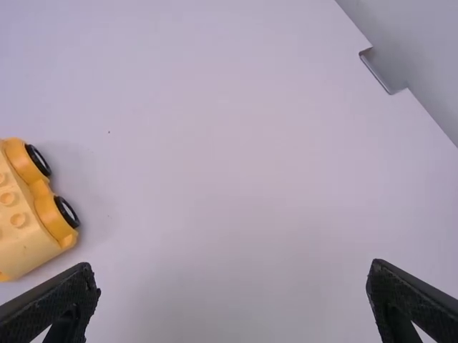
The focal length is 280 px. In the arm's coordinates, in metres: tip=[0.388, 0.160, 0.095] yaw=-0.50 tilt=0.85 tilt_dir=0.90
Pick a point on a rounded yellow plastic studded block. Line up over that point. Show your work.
Rounded yellow plastic studded block: at (39, 221)
Where the gripper would land: (200, 283)
Gap right in the picture ≈ -0.107 m
Gap up in the picture ≈ 0.036 m
Picture right, in the arm's axes = (cos(yaw), sin(yaw)) = (cos(-0.50), sin(-0.50)) = (0.878, -0.479)
Picture up, in the arm's axes = (-sin(yaw), cos(yaw)) = (0.479, 0.878)
Move = gap right * picture right + gap up * picture up = -0.107 * (0.878, -0.479) + 0.036 * (0.479, 0.878) = (-0.077, 0.083) m
New position = tip + move = (0.388, 0.160) + (-0.077, 0.083) = (0.311, 0.243) m
Distance to move = sqrt((-0.077)^2 + 0.083^2) = 0.113 m
Lined up to begin with (within 0.02 m)? 0.113 >= 0.02, so no
